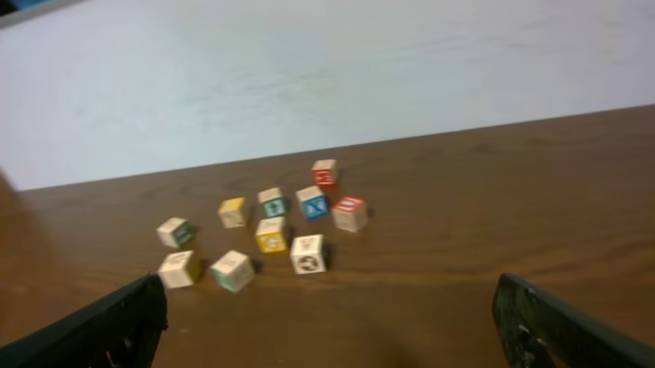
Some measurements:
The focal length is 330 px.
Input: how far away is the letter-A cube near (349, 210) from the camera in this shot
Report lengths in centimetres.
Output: The letter-A cube near (349, 210) appears at a camera distance of 39.0 centimeters.
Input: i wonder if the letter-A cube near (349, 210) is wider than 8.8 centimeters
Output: no
